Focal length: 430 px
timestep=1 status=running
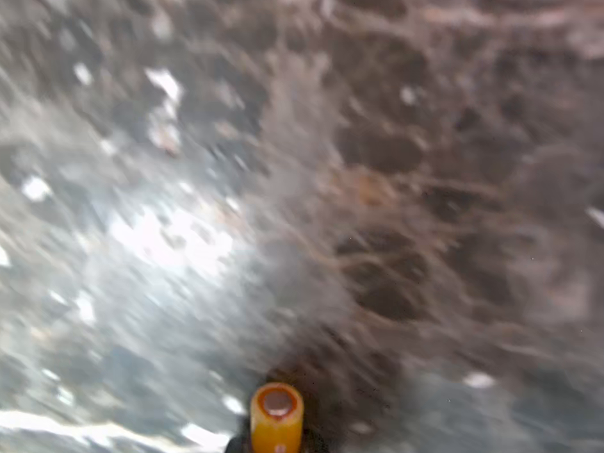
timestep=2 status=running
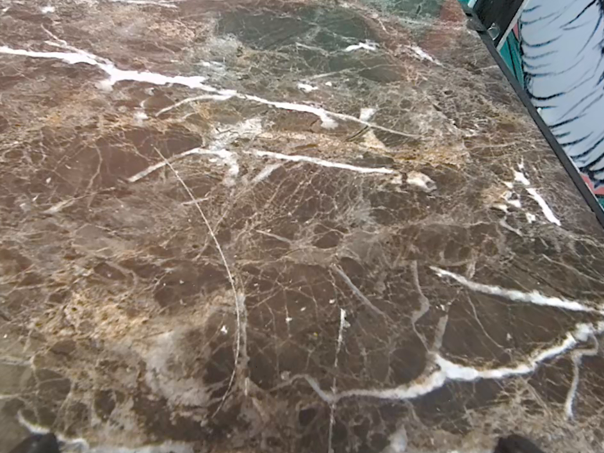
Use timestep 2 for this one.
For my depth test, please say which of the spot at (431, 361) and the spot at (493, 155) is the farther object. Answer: The more distant is the spot at (493, 155).
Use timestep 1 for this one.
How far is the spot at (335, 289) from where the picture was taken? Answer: Maybe 0.080 m.
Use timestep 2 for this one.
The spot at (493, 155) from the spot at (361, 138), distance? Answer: Around 0.088 m, point to point.
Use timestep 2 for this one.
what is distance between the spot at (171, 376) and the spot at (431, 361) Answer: Around 0.108 m.
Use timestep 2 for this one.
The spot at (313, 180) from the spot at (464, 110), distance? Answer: Close to 0.135 m.
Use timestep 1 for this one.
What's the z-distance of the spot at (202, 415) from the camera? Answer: Depth: 0.098 m.
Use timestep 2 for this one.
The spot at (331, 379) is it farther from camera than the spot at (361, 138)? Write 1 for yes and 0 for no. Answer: 0
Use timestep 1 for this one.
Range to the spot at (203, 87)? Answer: The camera is 0.068 m from the spot at (203, 87).
